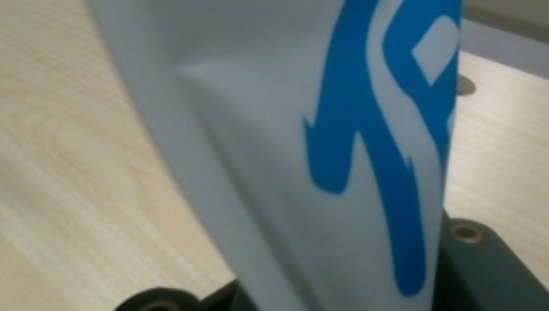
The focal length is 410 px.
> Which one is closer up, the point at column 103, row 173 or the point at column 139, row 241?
point at column 139, row 241
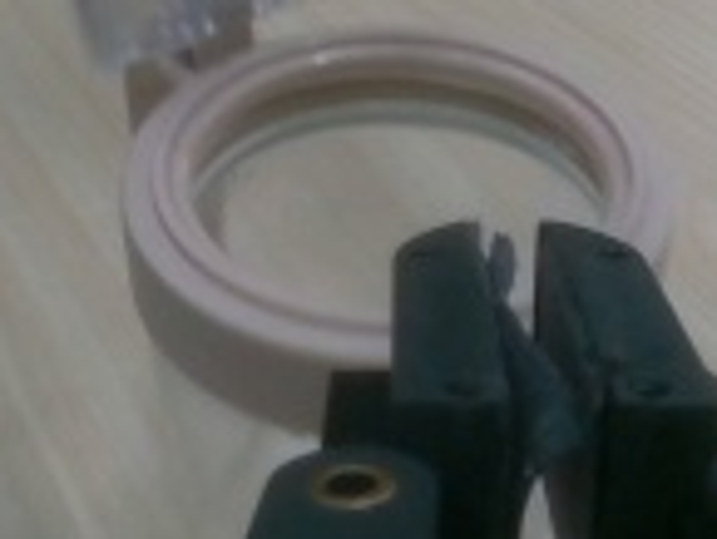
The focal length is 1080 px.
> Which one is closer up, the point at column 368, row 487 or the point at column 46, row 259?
point at column 368, row 487
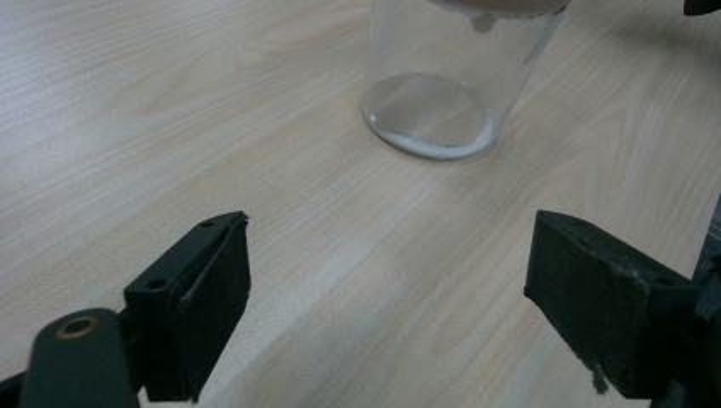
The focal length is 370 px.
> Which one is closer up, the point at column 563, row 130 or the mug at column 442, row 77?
mug at column 442, row 77
